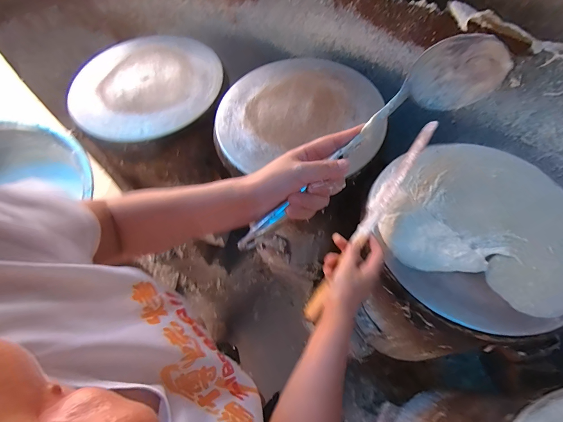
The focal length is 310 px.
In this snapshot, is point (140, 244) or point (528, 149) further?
point (528, 149)

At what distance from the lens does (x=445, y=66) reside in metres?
0.348

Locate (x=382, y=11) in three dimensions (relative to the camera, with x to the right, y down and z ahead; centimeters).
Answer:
(23.0, -45.4, 70.5)

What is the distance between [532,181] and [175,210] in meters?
0.656

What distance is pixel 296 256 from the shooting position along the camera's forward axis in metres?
1.008

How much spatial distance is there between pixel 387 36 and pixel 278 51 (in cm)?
35.8

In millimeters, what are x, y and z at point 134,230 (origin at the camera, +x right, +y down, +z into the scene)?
(-175, 24, 370)

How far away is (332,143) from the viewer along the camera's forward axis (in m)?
0.345

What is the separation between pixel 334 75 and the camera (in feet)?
2.462

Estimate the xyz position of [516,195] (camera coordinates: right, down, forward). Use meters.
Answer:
(0.439, -0.029, 0.577)

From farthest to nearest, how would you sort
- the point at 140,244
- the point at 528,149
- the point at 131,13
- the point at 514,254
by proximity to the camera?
the point at 131,13
the point at 528,149
the point at 514,254
the point at 140,244

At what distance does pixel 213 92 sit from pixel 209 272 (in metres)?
0.926

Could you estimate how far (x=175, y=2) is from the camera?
97.1 cm

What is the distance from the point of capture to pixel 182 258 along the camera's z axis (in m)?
1.200

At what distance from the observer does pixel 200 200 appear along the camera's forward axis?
35.2 cm

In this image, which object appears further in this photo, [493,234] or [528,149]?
[528,149]

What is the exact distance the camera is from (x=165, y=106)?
2.451 ft

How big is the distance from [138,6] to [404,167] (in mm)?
1007

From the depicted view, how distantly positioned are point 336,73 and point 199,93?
34.0 cm

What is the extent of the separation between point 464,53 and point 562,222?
0.417m

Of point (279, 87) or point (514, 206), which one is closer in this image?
point (514, 206)

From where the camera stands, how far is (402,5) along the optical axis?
0.669 meters

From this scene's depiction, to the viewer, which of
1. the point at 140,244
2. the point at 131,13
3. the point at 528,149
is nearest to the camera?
the point at 140,244
